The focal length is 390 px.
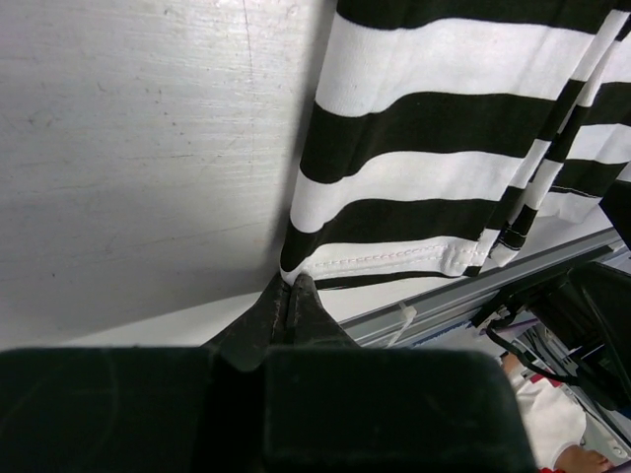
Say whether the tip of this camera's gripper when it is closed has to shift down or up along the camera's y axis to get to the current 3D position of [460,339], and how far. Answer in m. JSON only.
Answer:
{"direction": "down", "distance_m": 0.093}

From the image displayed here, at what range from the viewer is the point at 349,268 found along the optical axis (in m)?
0.15

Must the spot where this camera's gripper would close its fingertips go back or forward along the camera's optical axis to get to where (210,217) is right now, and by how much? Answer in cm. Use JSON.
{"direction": "back", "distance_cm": 4.2}

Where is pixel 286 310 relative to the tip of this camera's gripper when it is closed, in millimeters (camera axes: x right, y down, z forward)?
(-1, 3, -43)

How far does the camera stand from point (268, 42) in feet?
0.25

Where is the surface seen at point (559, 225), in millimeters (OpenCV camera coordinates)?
(192, -12, 293)

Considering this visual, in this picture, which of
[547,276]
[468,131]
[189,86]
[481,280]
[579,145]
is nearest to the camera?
[189,86]

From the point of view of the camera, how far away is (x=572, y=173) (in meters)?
0.20

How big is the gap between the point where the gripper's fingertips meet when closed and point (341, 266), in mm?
20

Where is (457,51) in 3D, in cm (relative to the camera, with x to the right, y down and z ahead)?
(3.8, -4.7, 9.6)

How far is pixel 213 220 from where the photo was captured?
108 mm

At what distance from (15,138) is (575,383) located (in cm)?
46.5

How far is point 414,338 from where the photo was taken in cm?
34.9

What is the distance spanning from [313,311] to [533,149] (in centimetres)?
9.9

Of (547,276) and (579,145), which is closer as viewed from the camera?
(579,145)

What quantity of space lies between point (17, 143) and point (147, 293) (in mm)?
60

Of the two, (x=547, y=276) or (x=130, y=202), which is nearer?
(x=130, y=202)

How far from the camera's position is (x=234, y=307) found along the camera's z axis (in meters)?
0.15

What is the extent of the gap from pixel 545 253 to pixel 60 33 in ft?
1.28

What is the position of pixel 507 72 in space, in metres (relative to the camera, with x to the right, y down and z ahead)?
(0.056, -0.047, 0.108)

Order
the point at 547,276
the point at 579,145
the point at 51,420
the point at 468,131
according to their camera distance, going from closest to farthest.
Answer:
1. the point at 51,420
2. the point at 468,131
3. the point at 579,145
4. the point at 547,276

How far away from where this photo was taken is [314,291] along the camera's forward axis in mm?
123

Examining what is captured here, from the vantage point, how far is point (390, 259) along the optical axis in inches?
6.21

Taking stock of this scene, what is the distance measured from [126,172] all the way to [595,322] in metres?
0.22

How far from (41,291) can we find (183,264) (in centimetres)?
3.6

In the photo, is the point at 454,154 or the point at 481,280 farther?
the point at 481,280

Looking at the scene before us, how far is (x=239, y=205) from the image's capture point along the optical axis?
0.357 feet
